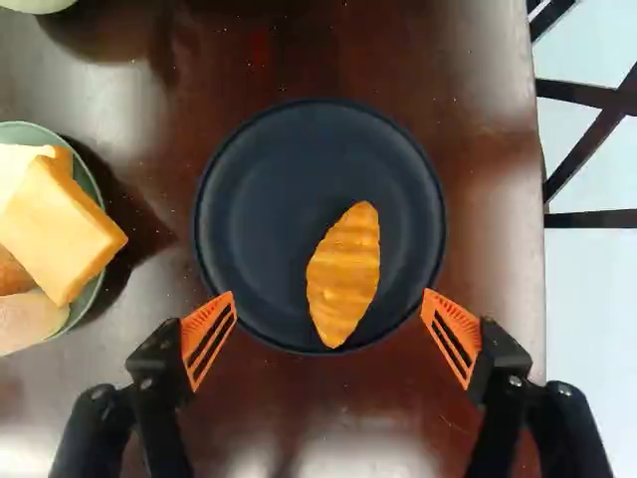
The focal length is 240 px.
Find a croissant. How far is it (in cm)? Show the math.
Position in the image: (342, 278)
Opposite edges: (342, 214), (342, 343)
Span in the image = 343 - 214 = 129 px
True span ~ 12.3 cm
Depth = focal length * true span / span in the image = 240 * 12.3 / 129 = 22.9 cm
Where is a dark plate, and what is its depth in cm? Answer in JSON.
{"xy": [265, 178], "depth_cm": 24.8}
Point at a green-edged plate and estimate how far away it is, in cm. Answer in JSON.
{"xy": [89, 184], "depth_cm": 25.6}
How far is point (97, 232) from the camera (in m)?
0.22
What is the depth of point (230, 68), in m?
0.25
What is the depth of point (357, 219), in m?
0.22
